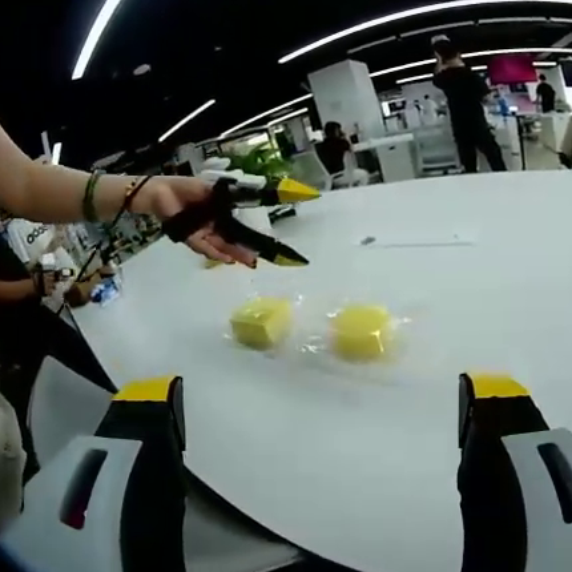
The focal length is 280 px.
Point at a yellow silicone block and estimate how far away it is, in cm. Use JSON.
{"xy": [261, 321], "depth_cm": 42.8}
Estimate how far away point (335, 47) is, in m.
4.311
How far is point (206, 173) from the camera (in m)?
0.355
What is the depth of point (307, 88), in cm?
509.3
